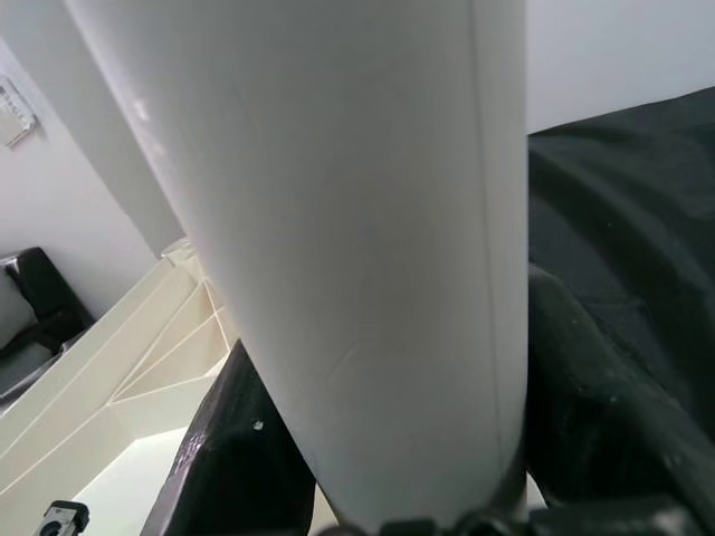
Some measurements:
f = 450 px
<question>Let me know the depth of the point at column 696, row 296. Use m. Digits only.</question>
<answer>0.241</answer>
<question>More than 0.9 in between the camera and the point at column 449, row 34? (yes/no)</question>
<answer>yes</answer>
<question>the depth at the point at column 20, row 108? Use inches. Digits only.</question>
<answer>40.9</answer>
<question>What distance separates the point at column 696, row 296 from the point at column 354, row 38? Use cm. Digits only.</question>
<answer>27.0</answer>
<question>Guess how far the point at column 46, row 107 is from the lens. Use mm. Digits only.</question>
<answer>999</answer>
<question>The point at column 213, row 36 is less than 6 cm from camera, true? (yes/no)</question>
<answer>yes</answer>
